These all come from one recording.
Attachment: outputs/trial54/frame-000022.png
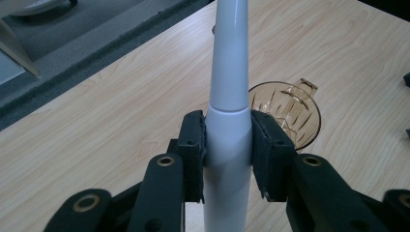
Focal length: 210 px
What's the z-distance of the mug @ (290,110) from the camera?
Approximately 0.245 metres
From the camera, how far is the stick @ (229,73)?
Approximately 0.082 metres
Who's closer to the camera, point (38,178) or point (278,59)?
Point (38,178)
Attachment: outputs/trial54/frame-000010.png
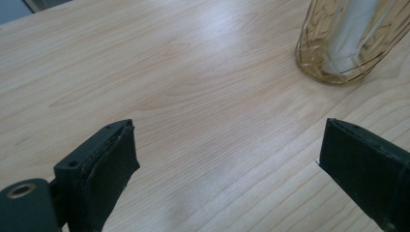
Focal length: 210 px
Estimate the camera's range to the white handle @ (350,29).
Approximately 0.151 metres
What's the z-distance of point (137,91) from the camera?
Approximately 0.207 metres
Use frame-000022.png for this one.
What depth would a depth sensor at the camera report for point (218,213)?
Approximately 0.115 metres
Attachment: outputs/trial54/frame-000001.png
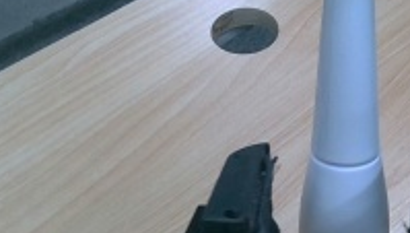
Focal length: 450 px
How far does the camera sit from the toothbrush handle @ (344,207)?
Approximately 0.083 metres
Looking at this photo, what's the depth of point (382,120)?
Approximately 0.268 metres
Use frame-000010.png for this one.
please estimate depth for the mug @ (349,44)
Approximately 0.159 metres
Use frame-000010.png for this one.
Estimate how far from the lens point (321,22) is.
Approximately 0.164 metres
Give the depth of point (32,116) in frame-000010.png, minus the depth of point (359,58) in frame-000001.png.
0.120 metres
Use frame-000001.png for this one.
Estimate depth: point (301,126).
Approximately 0.275 metres
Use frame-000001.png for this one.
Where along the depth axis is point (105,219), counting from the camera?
Approximately 0.258 metres
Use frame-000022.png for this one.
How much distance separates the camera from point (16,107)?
Approximately 1.120 metres
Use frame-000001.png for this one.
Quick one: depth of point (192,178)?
Approximately 0.265 metres
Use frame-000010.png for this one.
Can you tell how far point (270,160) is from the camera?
Approximately 0.163 metres
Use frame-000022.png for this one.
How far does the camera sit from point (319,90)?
Approximately 0.327 metres
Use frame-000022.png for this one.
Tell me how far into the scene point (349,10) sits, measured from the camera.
Approximately 0.410 metres
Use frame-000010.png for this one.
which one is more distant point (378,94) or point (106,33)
Point (106,33)
